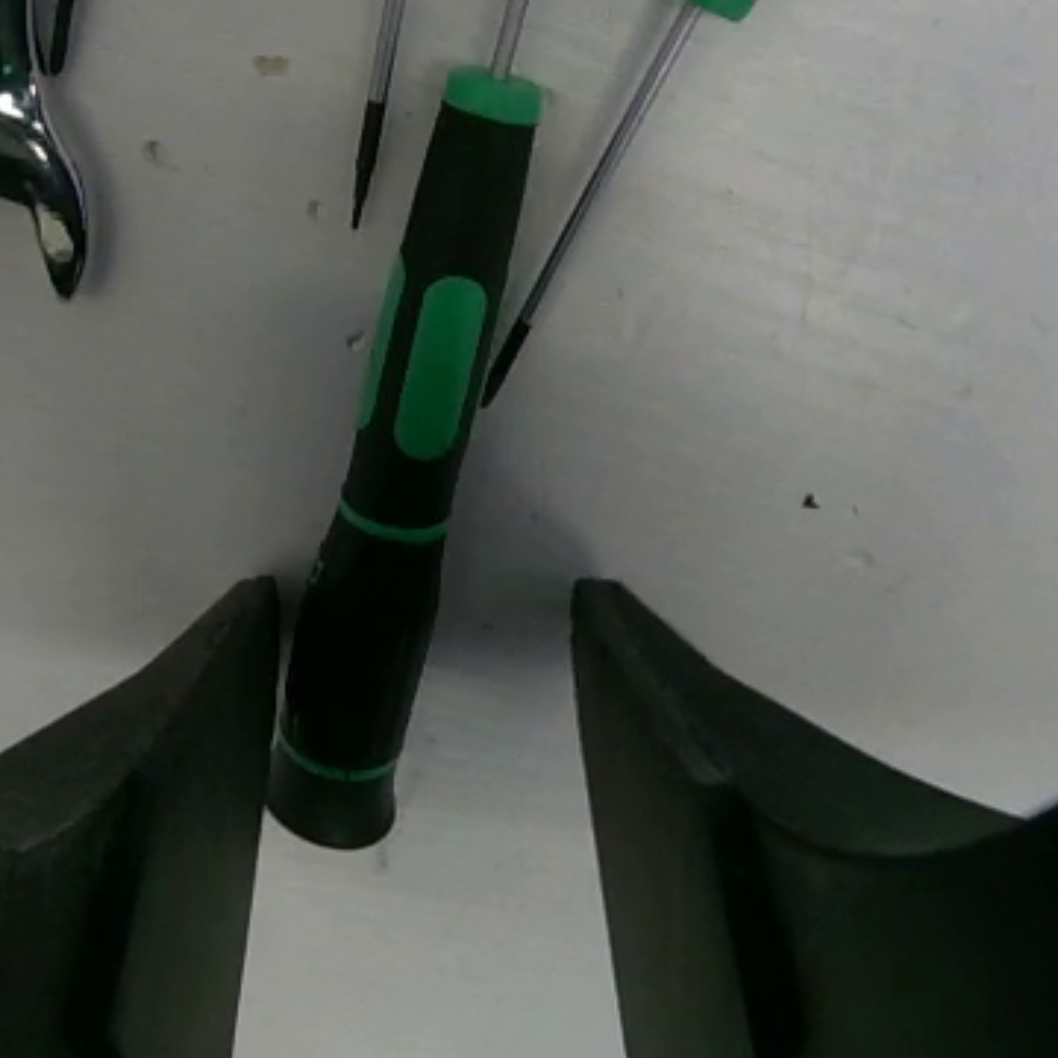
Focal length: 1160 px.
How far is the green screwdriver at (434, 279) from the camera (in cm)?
12.4
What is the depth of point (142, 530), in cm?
14.3
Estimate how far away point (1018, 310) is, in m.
0.131
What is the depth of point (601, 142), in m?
0.121
